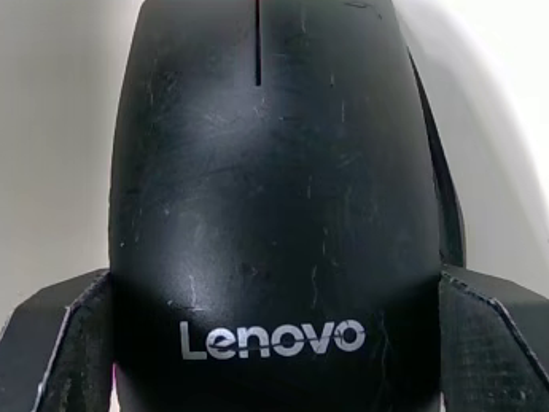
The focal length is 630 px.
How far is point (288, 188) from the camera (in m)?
0.09
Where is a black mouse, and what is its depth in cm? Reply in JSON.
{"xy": [277, 217], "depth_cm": 9.1}
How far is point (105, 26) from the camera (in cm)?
17.7
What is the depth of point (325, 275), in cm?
8.8
